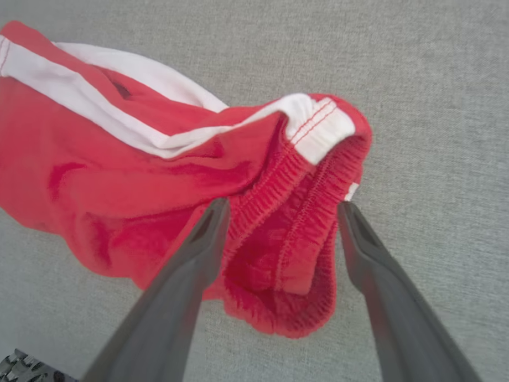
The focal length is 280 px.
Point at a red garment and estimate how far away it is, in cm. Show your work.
Location: (111, 145)
Edges: (134, 281), (183, 75)
Apparent size = √((183 − 134)² + (281 − 75)²) = 212 px
Physical size ≈ 13.2 cm
Distance from the camera = focal length × physical size ÷ apparent size = 280 × 13.2 ÷ 212 = 17.4 cm
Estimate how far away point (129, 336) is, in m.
0.06
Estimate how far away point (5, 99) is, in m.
0.20
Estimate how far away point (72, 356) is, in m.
0.20
